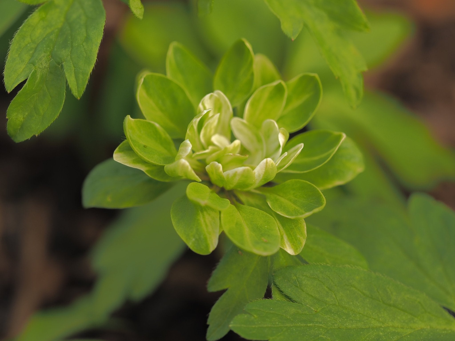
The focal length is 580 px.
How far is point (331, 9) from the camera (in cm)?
9.1
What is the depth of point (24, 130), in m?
0.080
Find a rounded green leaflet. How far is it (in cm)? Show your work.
Position in the image: (332, 167)
Endpoints: (276, 181), (362, 157)
Apparent size = √((362 - 276)² + (181 - 157)²) = 89 px
True size ≈ 1.4 cm
Depth = focal length · true size / apparent size = 580 · 1.4 / 89 = 9.1 cm
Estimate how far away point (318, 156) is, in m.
0.087
